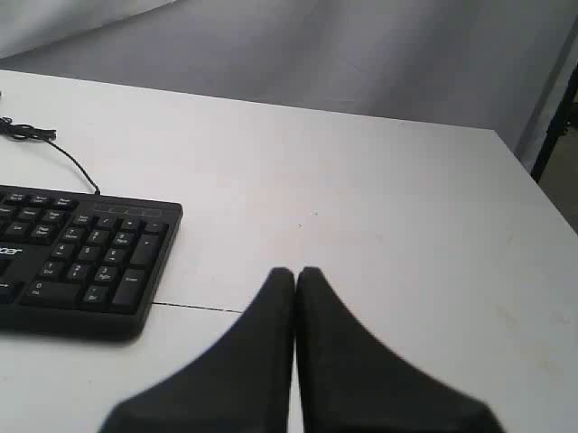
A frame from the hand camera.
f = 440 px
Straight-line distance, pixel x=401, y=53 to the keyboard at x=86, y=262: 81 cm.
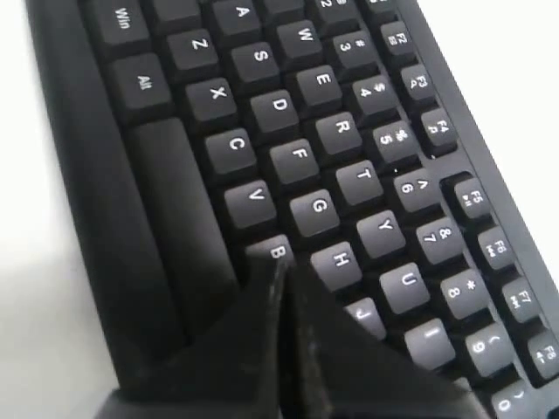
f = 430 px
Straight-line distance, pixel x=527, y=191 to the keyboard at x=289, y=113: 12 cm.
